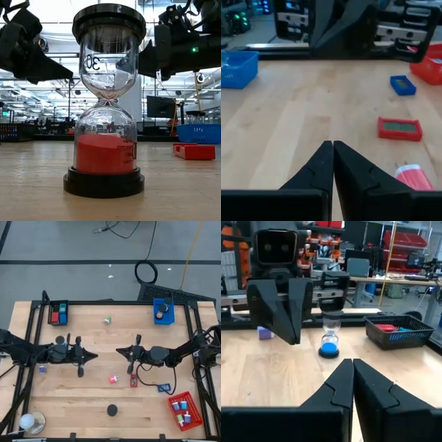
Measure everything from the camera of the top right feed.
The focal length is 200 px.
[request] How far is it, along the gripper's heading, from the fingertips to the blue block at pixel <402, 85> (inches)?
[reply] about 12.3 in
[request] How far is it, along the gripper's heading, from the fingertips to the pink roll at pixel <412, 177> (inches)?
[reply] about 3.2 in
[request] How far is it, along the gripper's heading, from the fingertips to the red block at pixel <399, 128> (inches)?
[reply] about 7.1 in
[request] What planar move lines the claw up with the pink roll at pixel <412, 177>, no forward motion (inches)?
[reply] right: 3.8 in; down: 3.3 in
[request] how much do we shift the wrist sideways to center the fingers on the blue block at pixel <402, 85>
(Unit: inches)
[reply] right: 6.9 in
